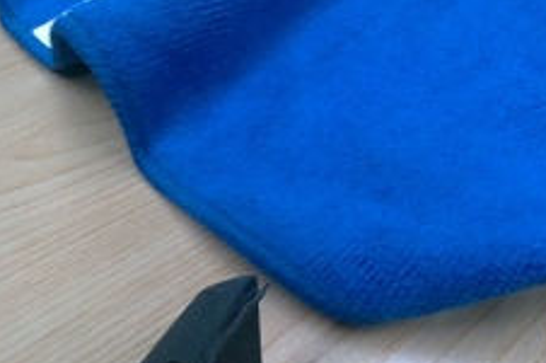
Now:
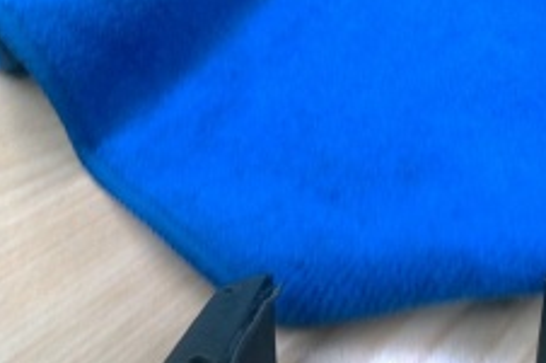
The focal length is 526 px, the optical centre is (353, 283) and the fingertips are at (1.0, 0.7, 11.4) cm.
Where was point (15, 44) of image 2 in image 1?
[84, 51]
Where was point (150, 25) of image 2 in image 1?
[205, 38]
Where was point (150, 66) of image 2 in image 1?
[204, 77]
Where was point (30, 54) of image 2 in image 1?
[97, 60]
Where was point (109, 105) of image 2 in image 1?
[166, 110]
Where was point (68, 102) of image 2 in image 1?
[128, 105]
